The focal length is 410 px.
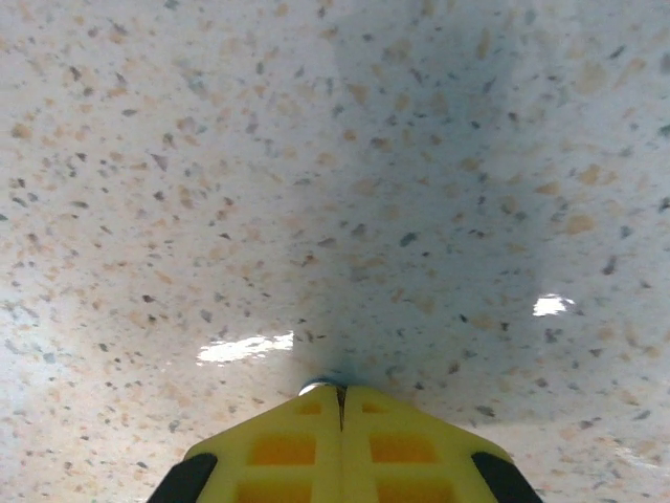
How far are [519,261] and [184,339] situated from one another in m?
0.075

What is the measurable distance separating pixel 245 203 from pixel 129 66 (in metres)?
0.032

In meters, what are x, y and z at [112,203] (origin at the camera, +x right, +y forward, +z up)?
(-0.047, 0.085, 0.011)

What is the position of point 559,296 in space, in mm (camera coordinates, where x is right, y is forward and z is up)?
(42, 77, -8)

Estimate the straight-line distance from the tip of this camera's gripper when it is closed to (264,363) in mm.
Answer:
21

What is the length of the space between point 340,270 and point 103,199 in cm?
5.2

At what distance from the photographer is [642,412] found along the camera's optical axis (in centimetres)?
8.4

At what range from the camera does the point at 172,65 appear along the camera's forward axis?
7.3 cm

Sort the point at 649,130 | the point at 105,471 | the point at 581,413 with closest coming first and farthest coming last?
the point at 649,130
the point at 581,413
the point at 105,471

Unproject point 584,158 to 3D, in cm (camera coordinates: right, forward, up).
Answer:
(4.1, 6.7, 1.6)

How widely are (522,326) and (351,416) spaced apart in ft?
0.124

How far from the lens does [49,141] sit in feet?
0.270

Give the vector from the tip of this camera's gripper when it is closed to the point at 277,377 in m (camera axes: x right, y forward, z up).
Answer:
(-0.015, 0.003, 0.006)

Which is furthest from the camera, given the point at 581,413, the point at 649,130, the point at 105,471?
the point at 105,471

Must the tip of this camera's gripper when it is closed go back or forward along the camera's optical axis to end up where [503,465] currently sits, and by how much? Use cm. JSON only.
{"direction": "back", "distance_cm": 3.3}

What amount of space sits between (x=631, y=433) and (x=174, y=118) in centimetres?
11.3

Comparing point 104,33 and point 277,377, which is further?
point 277,377

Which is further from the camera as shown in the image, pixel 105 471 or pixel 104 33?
pixel 105 471

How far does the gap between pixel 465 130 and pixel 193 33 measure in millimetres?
49

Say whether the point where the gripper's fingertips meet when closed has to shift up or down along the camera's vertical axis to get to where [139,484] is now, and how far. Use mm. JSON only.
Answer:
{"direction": "down", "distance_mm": 33}

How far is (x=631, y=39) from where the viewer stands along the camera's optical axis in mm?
60

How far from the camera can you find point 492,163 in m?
0.070

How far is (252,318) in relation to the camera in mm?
91

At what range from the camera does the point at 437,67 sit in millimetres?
66

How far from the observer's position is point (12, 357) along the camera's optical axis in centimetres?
10.9

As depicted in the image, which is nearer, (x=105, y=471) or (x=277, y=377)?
(x=277, y=377)

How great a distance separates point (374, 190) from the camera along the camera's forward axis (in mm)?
75
